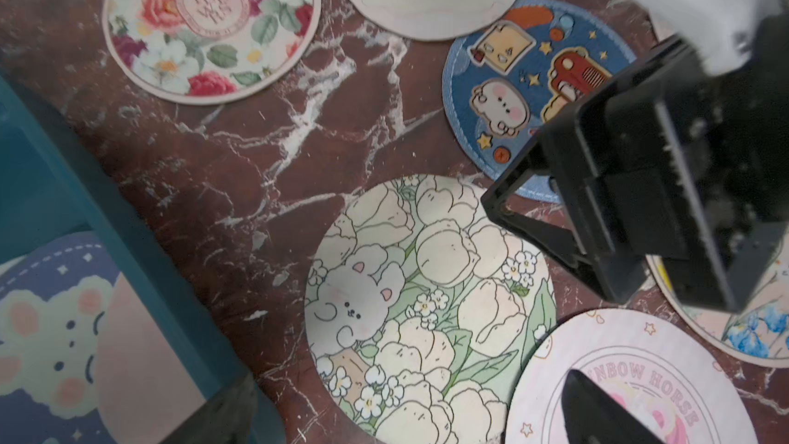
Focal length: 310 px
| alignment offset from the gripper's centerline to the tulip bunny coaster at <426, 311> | right 13 mm / down 76 mm |
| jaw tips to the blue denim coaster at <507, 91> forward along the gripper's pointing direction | 217 mm |
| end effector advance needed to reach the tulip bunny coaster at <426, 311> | 106 mm |
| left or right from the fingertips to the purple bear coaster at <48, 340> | left |
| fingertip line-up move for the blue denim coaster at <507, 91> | right 86 mm / up 51 mm |
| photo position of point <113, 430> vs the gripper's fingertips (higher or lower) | lower |
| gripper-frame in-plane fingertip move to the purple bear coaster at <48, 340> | left 221 mm / down 66 mm |
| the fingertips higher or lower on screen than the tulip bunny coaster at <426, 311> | lower |
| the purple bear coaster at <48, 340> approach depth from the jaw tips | 73 mm |
